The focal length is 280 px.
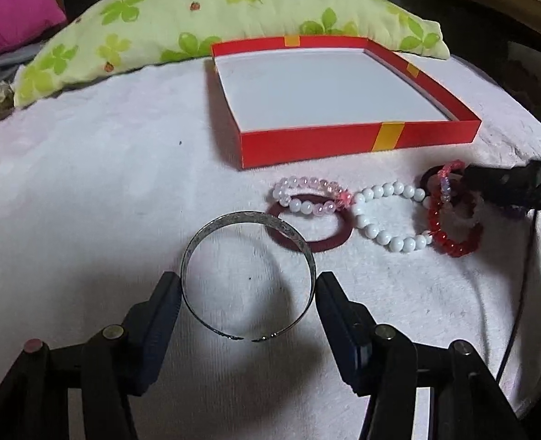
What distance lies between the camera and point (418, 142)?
232 millimetres

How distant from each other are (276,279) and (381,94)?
264mm

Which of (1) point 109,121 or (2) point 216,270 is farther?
(1) point 109,121

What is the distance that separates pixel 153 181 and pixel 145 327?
15.5cm

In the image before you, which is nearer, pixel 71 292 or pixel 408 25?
pixel 71 292

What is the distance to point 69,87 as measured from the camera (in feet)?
1.206

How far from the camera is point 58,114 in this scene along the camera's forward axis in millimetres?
299

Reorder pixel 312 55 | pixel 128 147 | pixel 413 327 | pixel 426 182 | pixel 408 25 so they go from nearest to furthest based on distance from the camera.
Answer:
pixel 413 327
pixel 426 182
pixel 128 147
pixel 312 55
pixel 408 25

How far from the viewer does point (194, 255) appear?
169 millimetres

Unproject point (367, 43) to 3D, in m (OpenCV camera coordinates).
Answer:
(0.174, -0.297, 0.392)

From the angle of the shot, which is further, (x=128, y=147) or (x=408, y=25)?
(x=408, y=25)

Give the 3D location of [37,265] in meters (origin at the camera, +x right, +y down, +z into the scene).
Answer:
(-0.170, 0.037, 0.153)

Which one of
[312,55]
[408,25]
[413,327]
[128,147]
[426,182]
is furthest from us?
[408,25]

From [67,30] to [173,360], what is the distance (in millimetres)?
605

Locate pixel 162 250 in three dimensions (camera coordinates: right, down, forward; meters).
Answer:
(-0.068, 0.020, 0.170)

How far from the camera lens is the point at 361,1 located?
386 mm

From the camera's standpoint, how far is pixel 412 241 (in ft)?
0.548

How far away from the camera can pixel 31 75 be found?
1.042 feet

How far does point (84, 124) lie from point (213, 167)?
0.198 m

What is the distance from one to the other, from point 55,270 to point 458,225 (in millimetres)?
298

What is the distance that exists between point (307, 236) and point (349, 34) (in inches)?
16.86

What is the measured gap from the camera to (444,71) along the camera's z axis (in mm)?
418

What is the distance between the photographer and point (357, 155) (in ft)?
0.746
